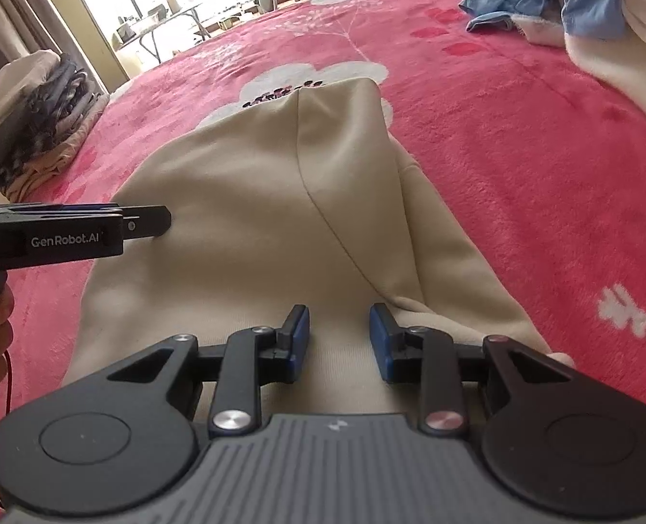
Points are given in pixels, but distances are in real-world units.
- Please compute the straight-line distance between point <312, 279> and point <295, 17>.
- 60.6 cm
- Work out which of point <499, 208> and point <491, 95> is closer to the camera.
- Point <499, 208>
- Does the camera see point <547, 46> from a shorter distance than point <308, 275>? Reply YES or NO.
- NO
